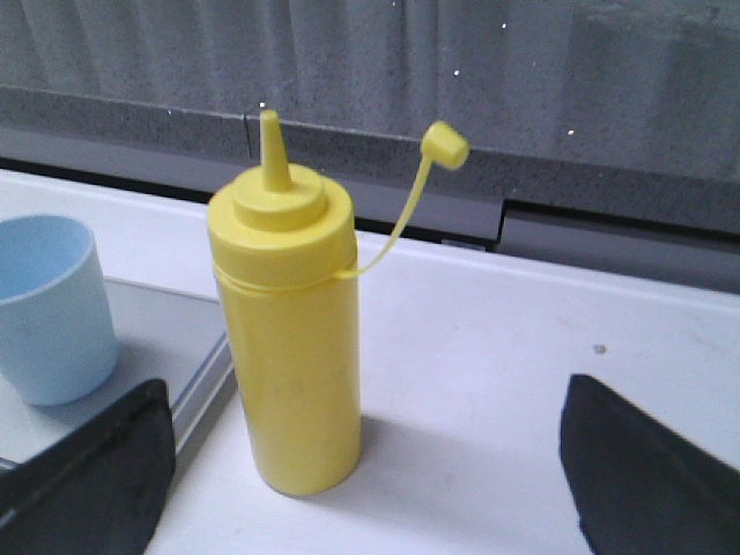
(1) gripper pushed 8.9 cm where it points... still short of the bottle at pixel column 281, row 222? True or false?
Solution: true
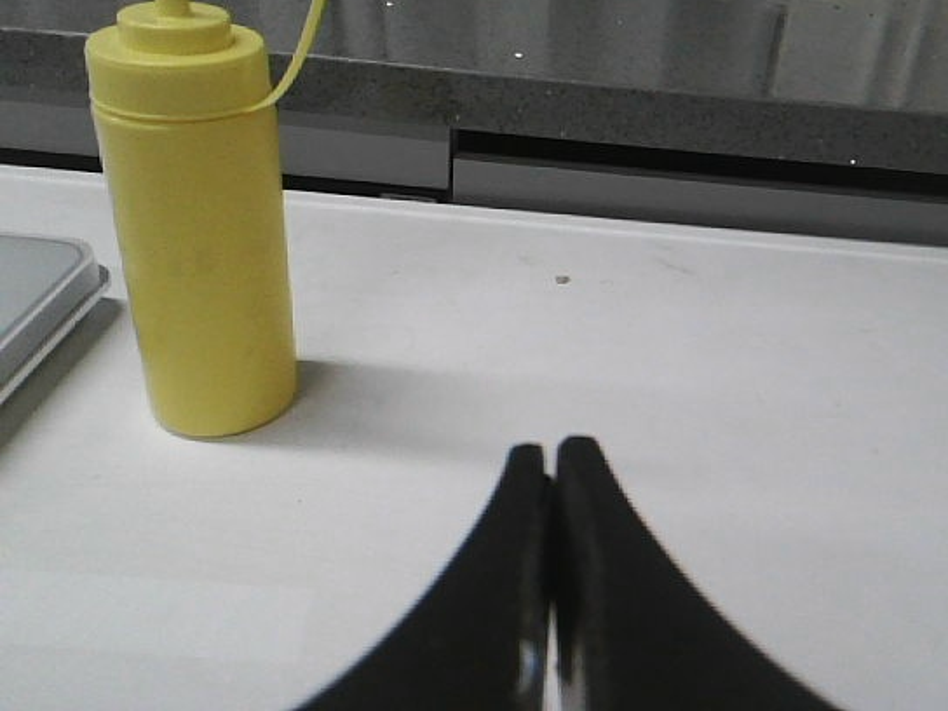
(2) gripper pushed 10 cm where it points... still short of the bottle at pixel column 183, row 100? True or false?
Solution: true
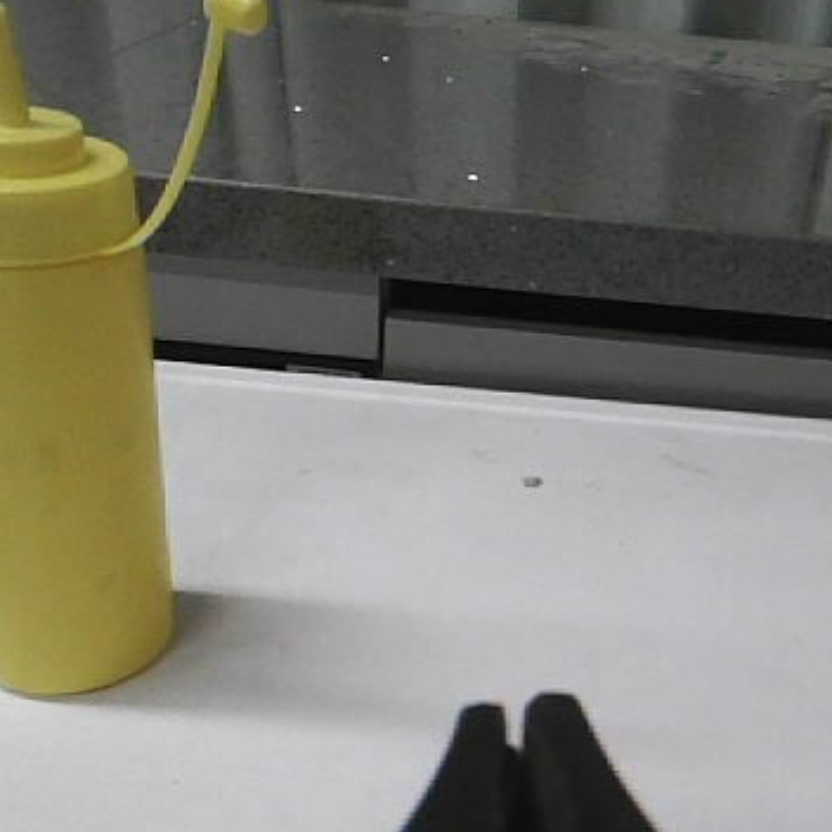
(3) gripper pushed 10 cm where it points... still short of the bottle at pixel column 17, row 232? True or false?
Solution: true
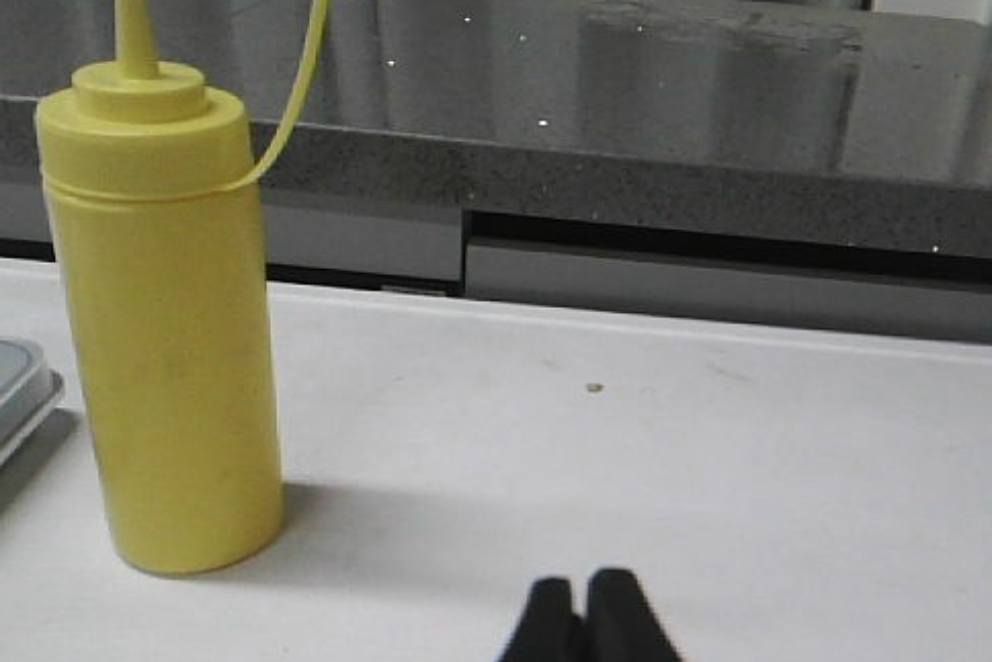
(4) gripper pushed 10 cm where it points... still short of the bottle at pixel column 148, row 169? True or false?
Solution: true
